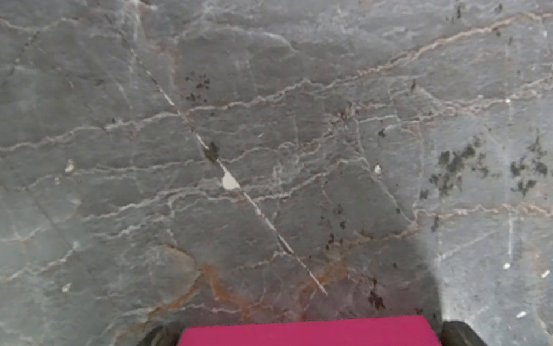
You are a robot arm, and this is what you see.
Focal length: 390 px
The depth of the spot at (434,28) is 9cm.
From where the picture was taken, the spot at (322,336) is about 9cm away.
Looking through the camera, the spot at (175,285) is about 10cm away.
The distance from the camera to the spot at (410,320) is 10cm.
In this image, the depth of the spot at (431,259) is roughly 10cm.
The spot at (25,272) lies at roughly 10cm from the camera.
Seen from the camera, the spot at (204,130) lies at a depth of 9cm.
